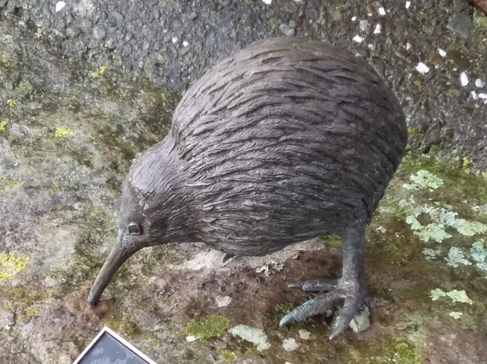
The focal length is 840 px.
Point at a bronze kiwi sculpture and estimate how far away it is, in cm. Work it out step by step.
Location: (270, 166)
Edges: (90, 292), (399, 105)
Apparent span = √((399 − 90)² + (292 − 105)²) = 361 px
Real span ≈ 36.0 cm
Depth = focal length × real span ÷ apparent span = 840 × 36.0 ÷ 361 = 83.8 cm
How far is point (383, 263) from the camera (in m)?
0.999
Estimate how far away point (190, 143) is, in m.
0.840
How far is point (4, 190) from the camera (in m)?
1.058
